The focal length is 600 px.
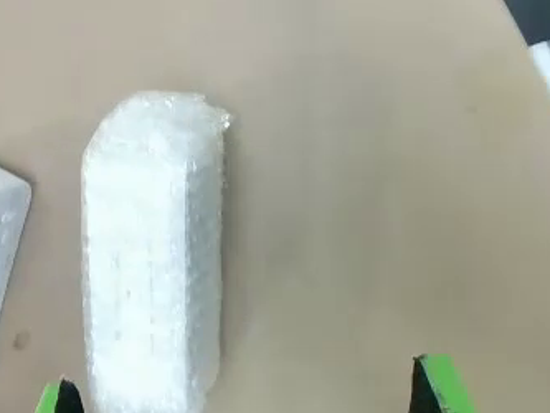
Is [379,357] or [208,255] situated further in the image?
[379,357]

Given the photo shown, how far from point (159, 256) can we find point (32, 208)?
13.3cm

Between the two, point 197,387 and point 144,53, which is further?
point 144,53

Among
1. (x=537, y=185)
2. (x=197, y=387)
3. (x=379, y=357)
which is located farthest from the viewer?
(x=379, y=357)

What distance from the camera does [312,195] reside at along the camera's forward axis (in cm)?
32.7

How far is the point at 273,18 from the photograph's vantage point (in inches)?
12.33

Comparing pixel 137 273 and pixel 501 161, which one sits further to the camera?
pixel 501 161

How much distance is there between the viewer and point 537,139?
1.013 feet

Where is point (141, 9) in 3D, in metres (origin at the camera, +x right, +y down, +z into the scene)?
(-0.074, -0.112, 0.319)

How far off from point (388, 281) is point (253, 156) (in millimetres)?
103

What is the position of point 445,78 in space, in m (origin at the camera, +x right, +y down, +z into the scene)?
(0.092, -0.068, 0.309)

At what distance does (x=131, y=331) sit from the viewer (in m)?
0.269

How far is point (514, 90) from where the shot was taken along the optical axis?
1.003 ft

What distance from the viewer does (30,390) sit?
37.1cm

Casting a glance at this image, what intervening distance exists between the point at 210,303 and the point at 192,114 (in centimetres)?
10.0

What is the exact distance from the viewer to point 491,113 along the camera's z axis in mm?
309

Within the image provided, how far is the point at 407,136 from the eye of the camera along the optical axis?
31.7 cm

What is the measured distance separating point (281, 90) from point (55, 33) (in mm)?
138

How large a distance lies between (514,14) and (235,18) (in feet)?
0.766

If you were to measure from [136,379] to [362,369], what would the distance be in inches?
5.41

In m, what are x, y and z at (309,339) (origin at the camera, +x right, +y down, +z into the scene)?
(0.021, 0.077, 0.342)

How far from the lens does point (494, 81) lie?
12.06 inches

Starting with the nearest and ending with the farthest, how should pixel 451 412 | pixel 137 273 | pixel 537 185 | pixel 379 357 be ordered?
pixel 451 412 < pixel 137 273 < pixel 537 185 < pixel 379 357
